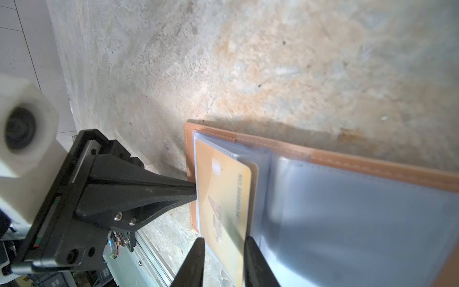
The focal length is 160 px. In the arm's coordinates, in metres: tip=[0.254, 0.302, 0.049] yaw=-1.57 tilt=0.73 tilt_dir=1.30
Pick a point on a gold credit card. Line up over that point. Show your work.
Gold credit card: pixel (223, 175)
Spot straight below the gripper: (228, 238)
Offset right in the image: about -0.003 m
Offset up in the image: about 0.038 m
Image right, in the arm's axes = (cos(yaw), sin(yaw)) = (cos(-1.57), sin(-1.57)) = (0.001, -1.000)
Image up, in the arm's axes = (-sin(yaw), cos(yaw)) = (1.000, 0.001)
Move = offset right * image right + offset up * image up = -0.003 * (0.001, -1.000) + 0.038 * (1.000, 0.001) = (0.038, 0.003) m
New position = tip + move = (0.254, 0.302) + (0.038, 0.003) = (0.292, 0.305) m
Length of the move = sqrt(0.038^2 + 0.003^2) = 0.038 m
Already lined up (within 0.02 m)? 0.038 >= 0.02, so no
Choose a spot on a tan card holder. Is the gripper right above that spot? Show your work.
Tan card holder: pixel (352, 160)
Spot straight below the gripper: (228, 238)
Offset right in the image: about 0.051 m
Offset up in the image: about 0.054 m
Image right, in the arm's axes = (cos(yaw), sin(yaw)) = (cos(-1.57), sin(-1.57)) = (0.001, -1.000)
Image up, in the arm's axes = (-sin(yaw), cos(yaw)) = (1.000, 0.001)
Move = offset right * image right + offset up * image up = 0.051 * (0.001, -1.000) + 0.054 * (1.000, 0.001) = (0.054, -0.051) m
New position = tip + move = (0.254, 0.302) + (0.054, -0.051) = (0.308, 0.251) m
Length of the move = sqrt(0.054^2 + (-0.051)^2) = 0.074 m
Lined up (within 0.02 m)? 0.074 >= 0.02, so no
